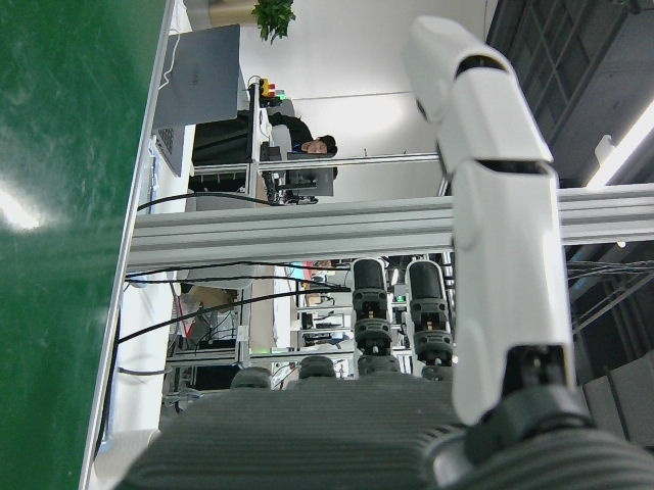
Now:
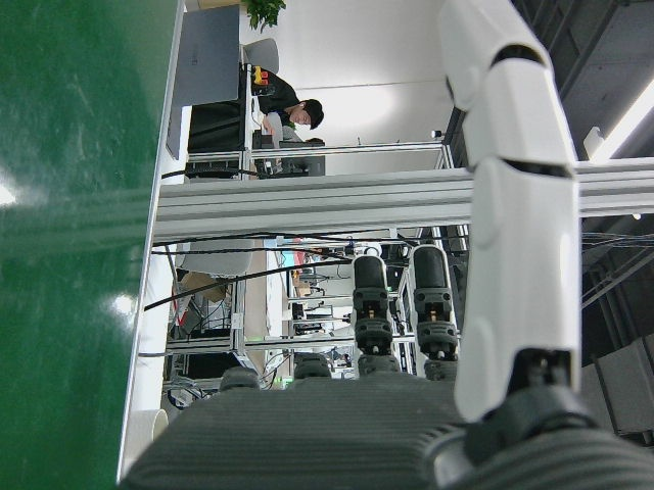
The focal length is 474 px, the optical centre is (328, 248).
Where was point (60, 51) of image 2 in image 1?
[12, 115]
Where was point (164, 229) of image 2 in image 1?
[148, 259]
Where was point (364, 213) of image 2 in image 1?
[346, 243]
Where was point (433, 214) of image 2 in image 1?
[416, 244]
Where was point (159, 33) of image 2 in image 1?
[135, 73]
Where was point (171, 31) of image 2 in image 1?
[150, 68]
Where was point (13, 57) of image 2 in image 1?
out of view
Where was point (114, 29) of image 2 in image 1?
[79, 80]
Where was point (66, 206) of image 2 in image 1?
[17, 265]
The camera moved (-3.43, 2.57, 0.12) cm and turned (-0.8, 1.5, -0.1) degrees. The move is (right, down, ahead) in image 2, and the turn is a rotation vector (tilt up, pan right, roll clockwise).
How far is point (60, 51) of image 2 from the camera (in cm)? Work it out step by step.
Same point in image 1: (12, 115)
Lens distortion: small
Without the rotation = (12, 115) rotated by (0.8, -1.5, 0.1) degrees = (-7, 105)
Parallax in x = -7 - 60 = -67 px
Pixels from centre = -7 - 328 = -335 px
Depth = (focal length × move right - pixels from centre × move ahead) / parallax = (474 × (-3.43) - (-335) × 0.12) / (-67) = (-1625.82 - (-40.2)) / (-67) = -1585.62 / (-67) = 23.7 cm
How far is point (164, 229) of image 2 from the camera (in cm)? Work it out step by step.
Same point in image 1: (148, 259)
Lens distortion: small
Without the rotation = (148, 259) rotated by (0.8, -1.5, 0.1) degrees = (134, 252)
Parallax in x = 134 - 164 = -30 px
Pixels from centre = 134 - 328 = -194 px
Depth = (focal length × move right - pixels from centre × move ahead) / parallax = (474 × (-3.43) - (-194) × 0.12) / (-30) = (-1625.82 - (-23.28)) / (-30) = -1602.54 / (-30) = 53.4 cm
